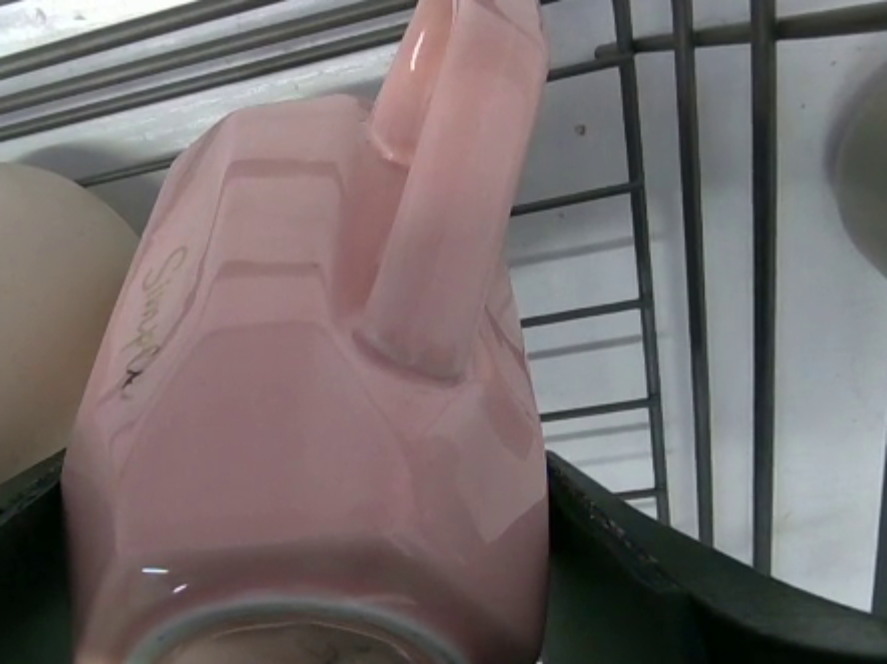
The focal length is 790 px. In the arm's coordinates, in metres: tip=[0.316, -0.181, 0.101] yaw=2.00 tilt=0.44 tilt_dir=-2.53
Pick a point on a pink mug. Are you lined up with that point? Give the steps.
Pink mug: at (303, 483)
Spot straight below the gripper: (316, 461)
Offset right in the picture ≈ 0.006 m
Offset up in the picture ≈ 0.028 m (measured in the arm's xy plane; from this camera angle, the point appears below the landing spot)
Picture right, in the arm's axes = (cos(yaw), sin(yaw)) = (cos(2.00), sin(2.00)) = (-0.416, 0.909)
Picture up, in the arm's axes = (-sin(yaw), cos(yaw)) = (-0.909, -0.416)
Move = offset right × picture right + offset up × picture up = 0.006 × (-0.416, 0.909) + 0.028 × (-0.909, -0.416) = (-0.028, -0.006) m
New position = tip + move = (0.316, -0.181) + (-0.028, -0.006) = (0.288, -0.187) m
Length of the move = √((-0.028)² + (-0.006)²) = 0.029 m
Lined up (within 0.02 m)? 0.029 ≥ 0.02, so no
